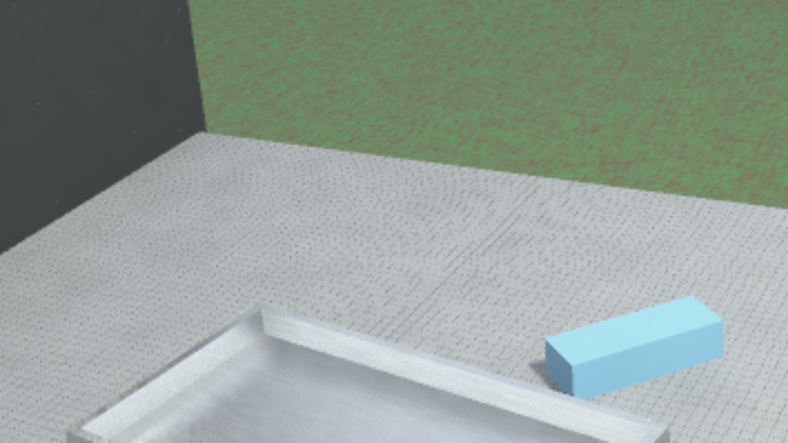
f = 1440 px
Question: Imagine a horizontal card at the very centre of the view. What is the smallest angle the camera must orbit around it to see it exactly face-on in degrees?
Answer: Around 65 deg.

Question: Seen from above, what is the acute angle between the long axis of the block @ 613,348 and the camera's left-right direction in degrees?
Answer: Around 21 deg.

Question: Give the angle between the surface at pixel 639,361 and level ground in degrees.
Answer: Around 90 deg.

